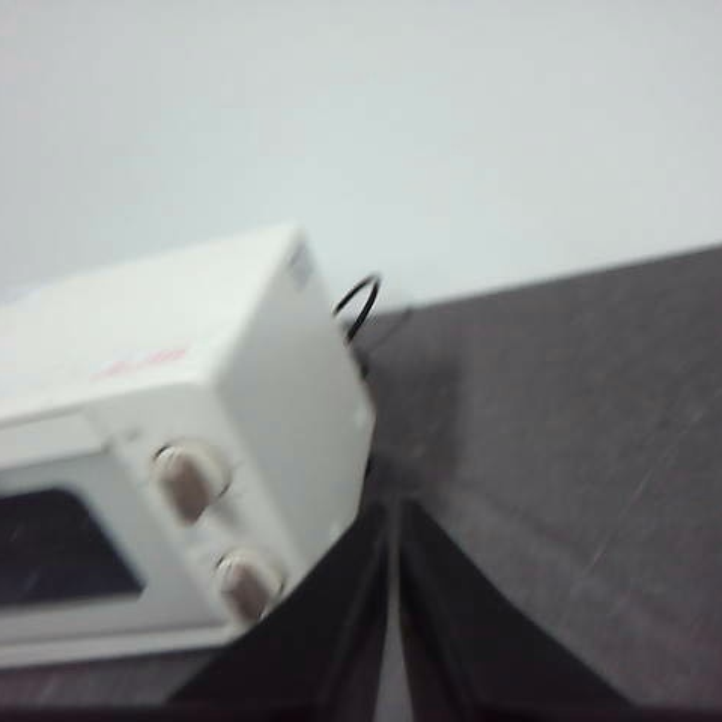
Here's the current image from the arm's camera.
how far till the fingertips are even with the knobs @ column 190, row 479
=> I'd say 0.171 metres.
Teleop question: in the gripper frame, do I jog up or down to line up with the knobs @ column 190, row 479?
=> It's down in the gripper's frame.
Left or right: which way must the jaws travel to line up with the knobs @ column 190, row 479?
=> It's left for the knobs @ column 190, row 479.
